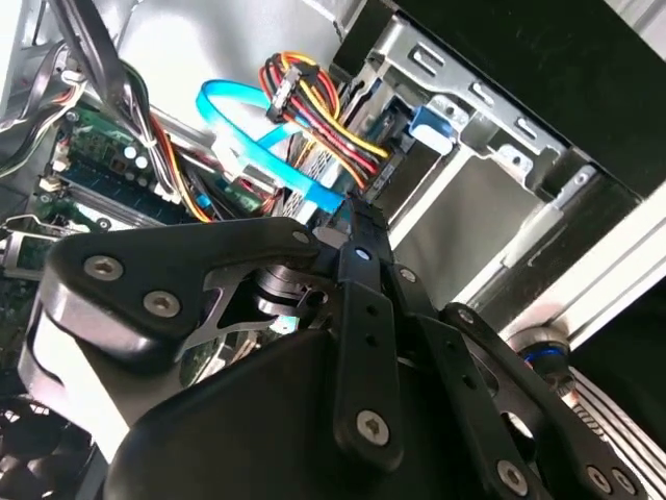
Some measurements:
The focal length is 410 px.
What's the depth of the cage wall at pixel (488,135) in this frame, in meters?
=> 0.16 meters
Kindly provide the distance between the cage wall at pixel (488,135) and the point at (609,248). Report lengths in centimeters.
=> 30 centimeters
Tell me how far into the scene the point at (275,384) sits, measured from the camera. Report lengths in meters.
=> 0.07 meters
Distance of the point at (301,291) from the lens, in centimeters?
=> 11 centimeters
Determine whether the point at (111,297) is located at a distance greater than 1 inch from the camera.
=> yep
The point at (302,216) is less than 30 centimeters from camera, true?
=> yep
